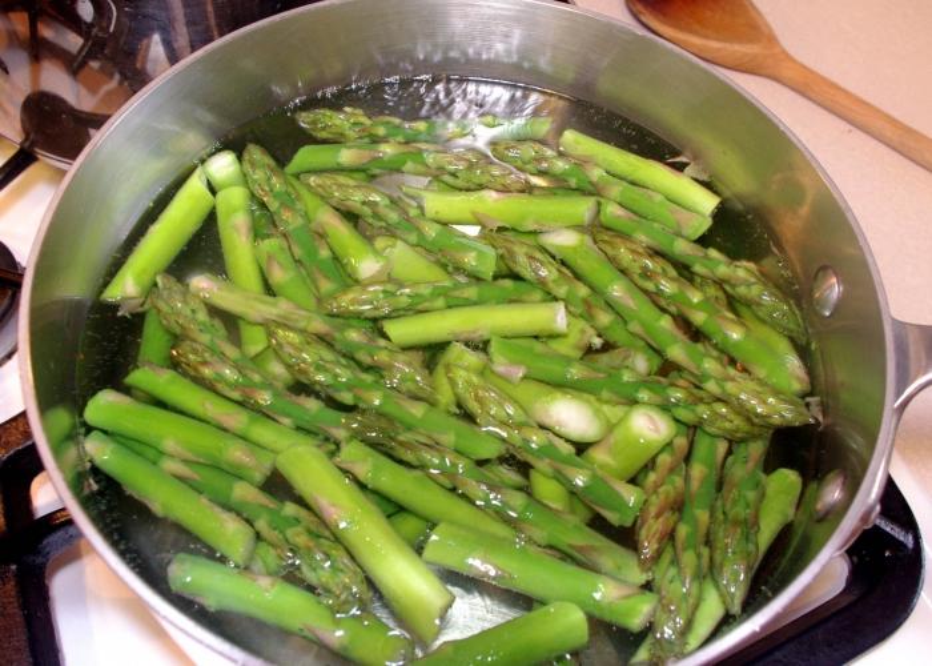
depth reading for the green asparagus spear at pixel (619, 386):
13.0 inches
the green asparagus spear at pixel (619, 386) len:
3.1 inches
